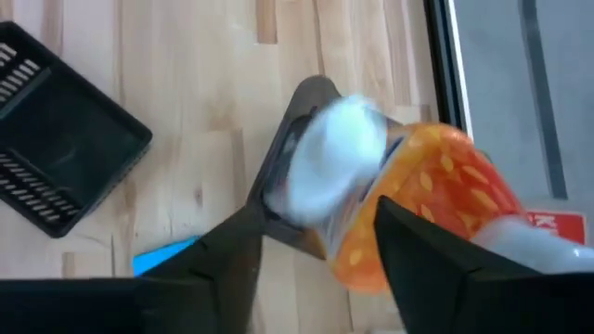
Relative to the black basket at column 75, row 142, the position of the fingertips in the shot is lower.
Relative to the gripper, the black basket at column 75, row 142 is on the left.
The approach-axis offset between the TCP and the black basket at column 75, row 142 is 0.19 meters.
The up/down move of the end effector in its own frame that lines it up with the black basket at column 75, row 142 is 0.03 meters down.
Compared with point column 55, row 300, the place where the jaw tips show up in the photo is higher.
